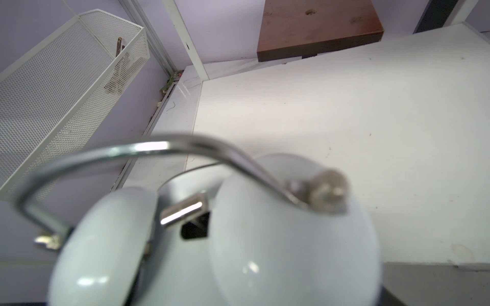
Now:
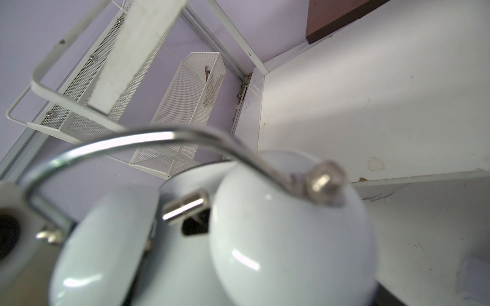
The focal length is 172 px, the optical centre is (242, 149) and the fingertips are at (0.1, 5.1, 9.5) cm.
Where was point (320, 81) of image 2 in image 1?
[271, 109]
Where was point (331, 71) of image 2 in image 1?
[284, 100]
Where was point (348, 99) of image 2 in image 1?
[304, 140]
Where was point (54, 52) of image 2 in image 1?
out of view
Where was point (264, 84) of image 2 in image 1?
[201, 91]
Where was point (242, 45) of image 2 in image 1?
[179, 31]
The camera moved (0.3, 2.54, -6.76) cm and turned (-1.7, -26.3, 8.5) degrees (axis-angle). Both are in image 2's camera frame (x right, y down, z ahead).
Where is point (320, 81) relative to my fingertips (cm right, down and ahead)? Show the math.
Same point in image 1: (271, 109)
Lens distortion: small
Corrected for the turn = (271, 109) rotated by (1.7, 26.3, -8.5) degrees = (358, 83)
Shift in x = 358 - 320 = 38 px
Pixels from centre = 358 - 242 = 116 px
Depth = (focal length * move right - pixels from centre * move ahead) / shift = (172 * 0.3 - 116 * (-6.76)) / 38 = (51.6 - (-784.16)) / 38 = 835.76 / 38 = 22.0 cm
Right of the camera: about 10.0 cm
Down from the camera: about -8.1 cm
From the fingertips = (right, down, depth) - fingertips = (10.0, -8.1, 22.0) - (0.1, 5.1, 9.5) = (9.9, -13.2, 12.5) cm
Between the fingers? no
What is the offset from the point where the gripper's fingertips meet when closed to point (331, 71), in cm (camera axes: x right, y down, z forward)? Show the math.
Same point in image 1: (284, 100)
Lens distortion: small
Corrected for the turn = (284, 100) rotated by (1.7, 26.3, -8.5) degrees = (376, 67)
Shift in x = 376 - 331 = 45 px
Pixels from centre = 376 - 242 = 134 px
Depth = (focal length * move right - pixels from centre * move ahead) / shift = (172 * 0.3 - 134 * (-6.76)) / 45 = (51.6 - (-905.84)) / 45 = 957.44 / 45 = 21.3 cm
Right of the camera: about 11.1 cm
Down from the camera: about -9.1 cm
From the fingertips = (right, down, depth) - fingertips = (11.1, -9.1, 21.3) - (0.1, 5.1, 9.5) = (11.0, -14.2, 11.8) cm
Between the fingers? no
